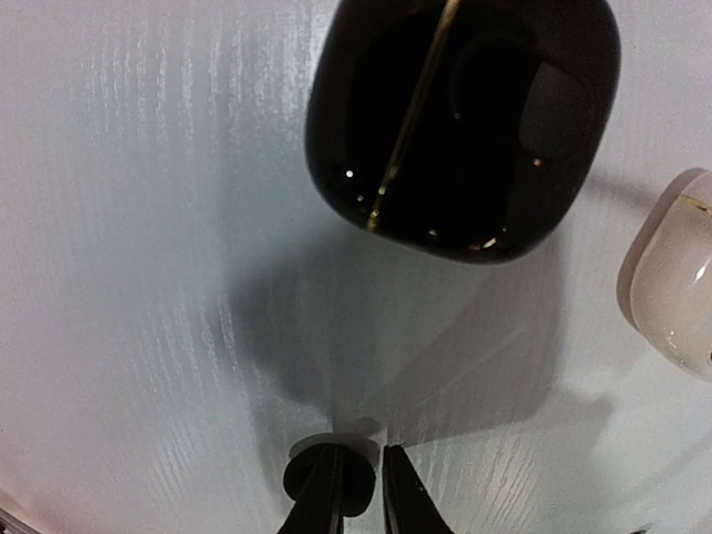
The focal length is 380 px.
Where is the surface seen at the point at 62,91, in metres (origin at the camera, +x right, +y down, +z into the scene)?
(-0.071, -0.042, 0.065)

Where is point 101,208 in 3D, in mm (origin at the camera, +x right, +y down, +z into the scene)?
(-62, -14, 77)

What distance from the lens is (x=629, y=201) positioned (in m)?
0.067

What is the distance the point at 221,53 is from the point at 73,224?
0.191 feet

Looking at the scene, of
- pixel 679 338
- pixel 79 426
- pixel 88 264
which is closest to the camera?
pixel 679 338

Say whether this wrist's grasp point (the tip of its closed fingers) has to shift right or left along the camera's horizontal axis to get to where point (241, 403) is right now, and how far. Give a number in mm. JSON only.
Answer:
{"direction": "left", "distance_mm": 33}

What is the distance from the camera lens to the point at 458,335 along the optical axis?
0.270 feet

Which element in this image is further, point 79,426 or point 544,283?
point 79,426

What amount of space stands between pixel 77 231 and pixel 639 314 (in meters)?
0.137

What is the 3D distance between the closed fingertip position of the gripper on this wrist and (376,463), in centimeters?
1.0

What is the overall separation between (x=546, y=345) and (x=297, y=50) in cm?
8.4

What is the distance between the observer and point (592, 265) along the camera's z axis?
0.240ft

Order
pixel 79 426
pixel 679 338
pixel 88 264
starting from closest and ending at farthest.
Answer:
pixel 679 338, pixel 88 264, pixel 79 426

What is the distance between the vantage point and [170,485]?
0.120 metres

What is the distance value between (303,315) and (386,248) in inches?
0.95

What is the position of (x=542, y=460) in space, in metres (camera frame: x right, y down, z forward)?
(0.058, 0.061, 0.098)

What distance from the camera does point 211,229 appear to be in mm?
77

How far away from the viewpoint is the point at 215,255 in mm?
79

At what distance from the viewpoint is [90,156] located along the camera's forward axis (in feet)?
0.235

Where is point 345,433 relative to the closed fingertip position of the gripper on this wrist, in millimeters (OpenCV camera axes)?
(-5, -7, 4)

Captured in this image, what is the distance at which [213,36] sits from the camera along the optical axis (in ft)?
0.199

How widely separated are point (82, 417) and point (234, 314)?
0.093 meters

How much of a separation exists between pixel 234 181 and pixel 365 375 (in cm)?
5.3

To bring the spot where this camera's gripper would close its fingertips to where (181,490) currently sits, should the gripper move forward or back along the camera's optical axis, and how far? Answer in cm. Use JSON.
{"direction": "forward", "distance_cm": 2.7}

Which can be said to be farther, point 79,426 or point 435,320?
point 79,426

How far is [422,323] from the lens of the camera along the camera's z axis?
0.082 metres
